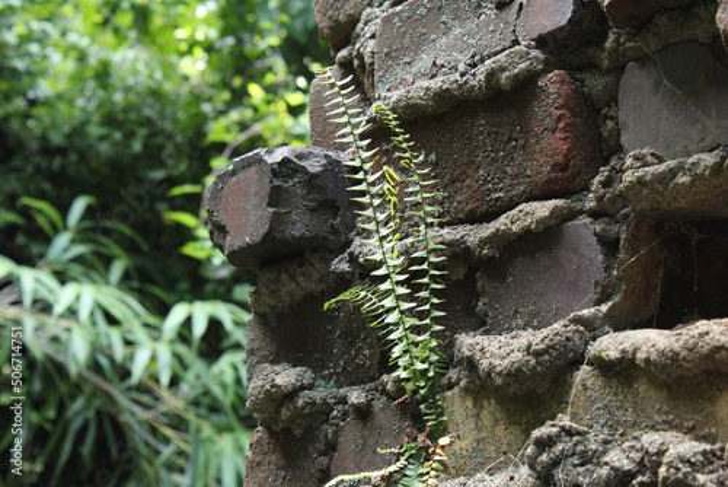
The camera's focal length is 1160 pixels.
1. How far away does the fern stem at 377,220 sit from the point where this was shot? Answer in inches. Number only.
38.3
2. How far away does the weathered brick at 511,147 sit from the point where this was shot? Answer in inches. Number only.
37.2
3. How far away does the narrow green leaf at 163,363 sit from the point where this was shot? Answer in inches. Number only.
82.0
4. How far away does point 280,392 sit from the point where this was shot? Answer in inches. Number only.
41.0
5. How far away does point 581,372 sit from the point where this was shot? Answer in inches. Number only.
33.6
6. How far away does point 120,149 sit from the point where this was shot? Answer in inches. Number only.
114.1
